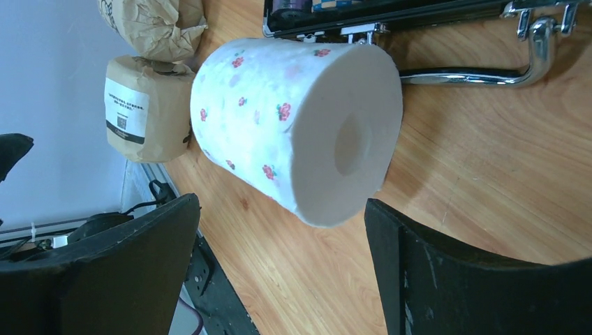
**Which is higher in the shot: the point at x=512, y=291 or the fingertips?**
the fingertips

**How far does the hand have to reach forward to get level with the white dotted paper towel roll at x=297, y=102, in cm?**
3.5 cm

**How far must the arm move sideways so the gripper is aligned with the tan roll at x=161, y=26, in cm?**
15.3 cm left

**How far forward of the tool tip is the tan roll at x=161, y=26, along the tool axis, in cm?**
27.4 cm

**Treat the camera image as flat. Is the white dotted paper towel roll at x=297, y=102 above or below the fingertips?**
above

